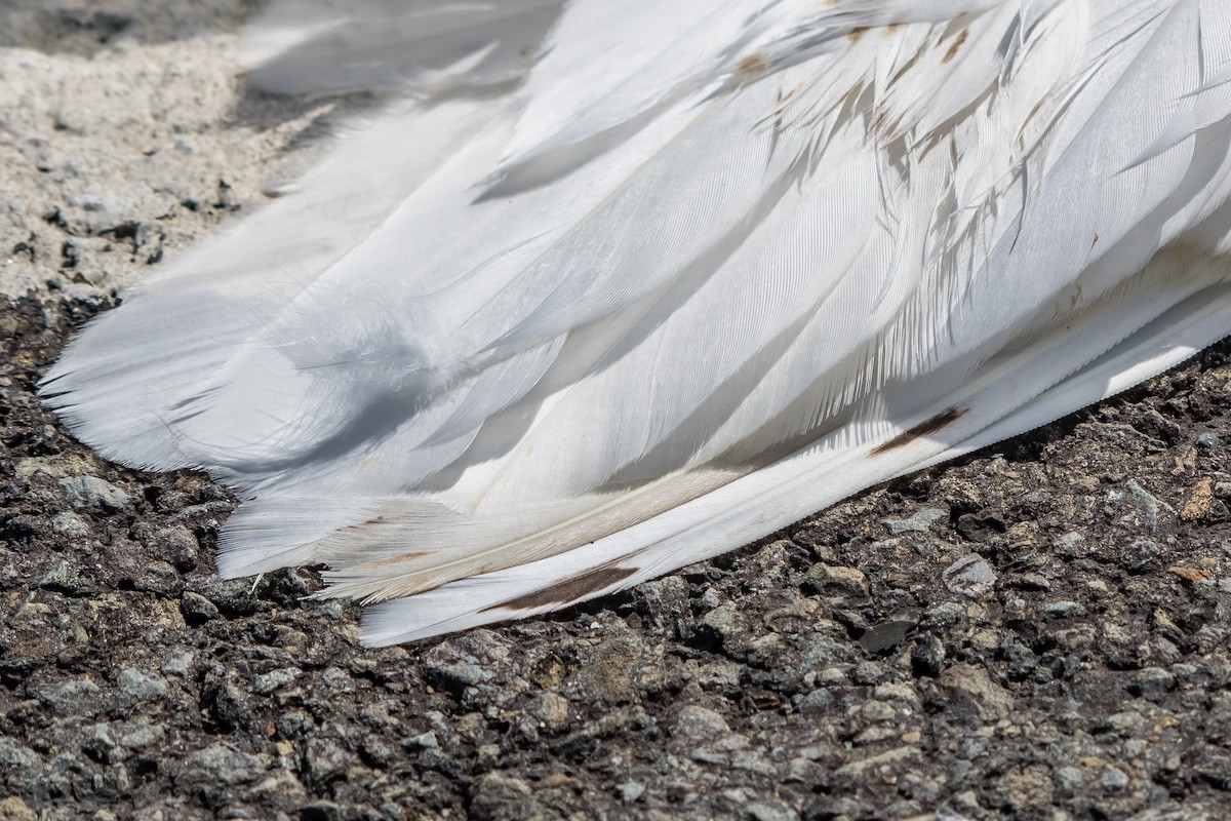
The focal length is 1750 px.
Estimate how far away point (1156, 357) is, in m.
0.240
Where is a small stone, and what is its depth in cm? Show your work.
Pixel: (220, 767)
Endpoints: (180, 771), (266, 764)
Apparent size = sqrt((266 - 180)^2 + (771 - 764)^2) = 86 px
Physical size: about 1.0 cm
Distance from the camera = focal length * physical size / apparent size = 1750 * 1.0 / 86 = 20.3 cm
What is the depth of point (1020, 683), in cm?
20.6
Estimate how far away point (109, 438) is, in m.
0.236
